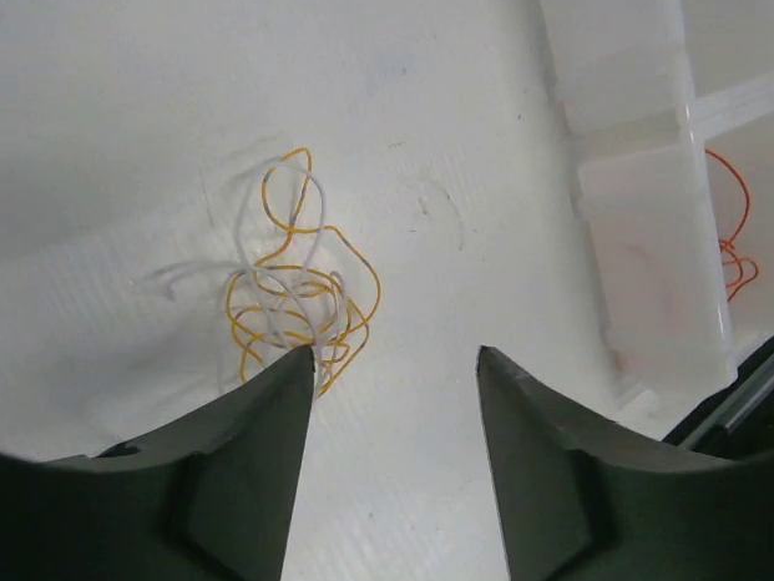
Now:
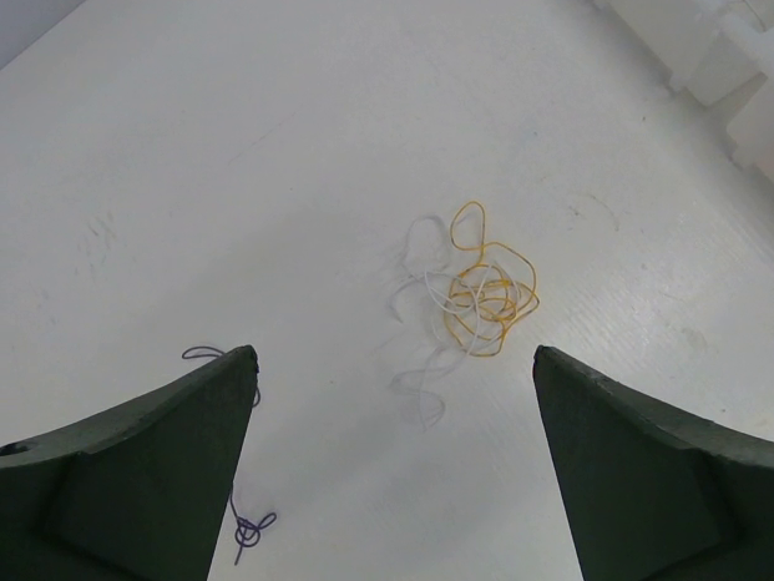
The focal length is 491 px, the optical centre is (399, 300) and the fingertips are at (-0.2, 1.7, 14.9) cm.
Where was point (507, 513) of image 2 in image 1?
out of view
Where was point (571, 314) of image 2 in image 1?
[386, 350]
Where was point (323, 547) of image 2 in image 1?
out of view
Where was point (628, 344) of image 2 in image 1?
[437, 402]
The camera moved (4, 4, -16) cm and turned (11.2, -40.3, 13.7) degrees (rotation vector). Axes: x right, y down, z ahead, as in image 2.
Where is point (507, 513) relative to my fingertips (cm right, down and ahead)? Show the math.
In image 1: out of view, so can't triangulate
Depth by eye ≈ 32.5 cm
Right of the camera = (x - centre x) · depth / focal length = (507 - 399) · 32.5 / 491 = 7.1 cm
Down from the camera = (y - centre y) · depth / focal length = (513 - 300) · 32.5 / 491 = 14.1 cm
From the fingertips = (right, down, depth) - fingertips = (7.1, 14.1, 32.5) - (-0.2, 1.7, 14.9) = (7.3, 12.4, 17.6) cm
Between the fingers? no
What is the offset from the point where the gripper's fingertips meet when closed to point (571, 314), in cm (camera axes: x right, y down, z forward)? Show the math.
In image 1: (386, 350)
Lens distortion: small
With the camera's turn undone = (386, 350) rotated by (-11.2, 40.3, -13.7) degrees = (835, 434)
Disparity in x = 835 - 571 = 264 px
Pixels from centre = 835 - 399 = 436 px
Depth = (focal length · move right - pixels from centre · move ahead) / disparity = (491 · 4 - 436 · (-16)) / 264 = (1964 - (-6976)) / 264 = 8940 / 264 = 33.9 cm
Right of the camera = (x - centre x) · depth / focal length = (571 - 399) · 33.9 / 491 = 11.9 cm
Down from the camera = (y - centre y) · depth / focal length = (314 - 300) · 33.9 / 491 = 1.0 cm
From the fingertips = (right, down, depth) - fingertips = (11.9, 1.0, 33.9) - (-0.2, 1.7, 14.9) = (12.1, -0.7, 19.0) cm
Between the fingers? no
